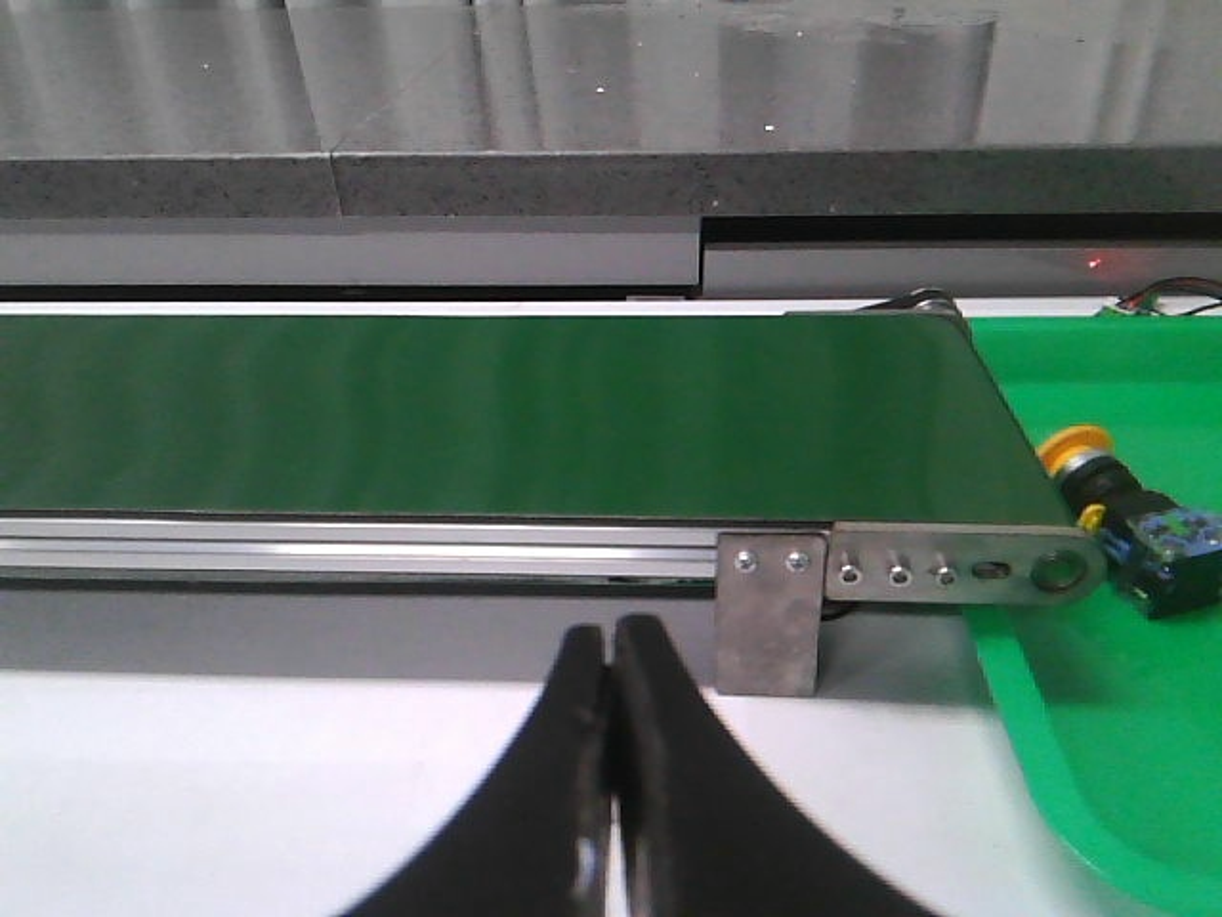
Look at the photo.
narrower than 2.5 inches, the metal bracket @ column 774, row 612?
yes
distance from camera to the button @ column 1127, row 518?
13.7 inches
